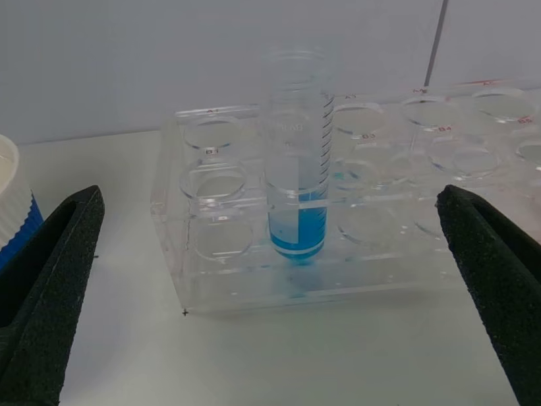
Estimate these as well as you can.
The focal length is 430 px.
Operator: Depth to the surface at (x=386, y=257), please. A rough figure will do.
Robot: I'd say 24cm.
Operator: What depth would a depth sensor at the camera report for the surface at (x=311, y=375)? A rough figure will do.
Robot: 20cm.
Operator: In this image, which is closer: the surface at (x=113, y=144) or the surface at (x=463, y=346)?
Robot: the surface at (x=463, y=346)
Operator: Which is further off, the surface at (x=186, y=36) or the surface at (x=396, y=264)?
Robot: The surface at (x=186, y=36) is further away.
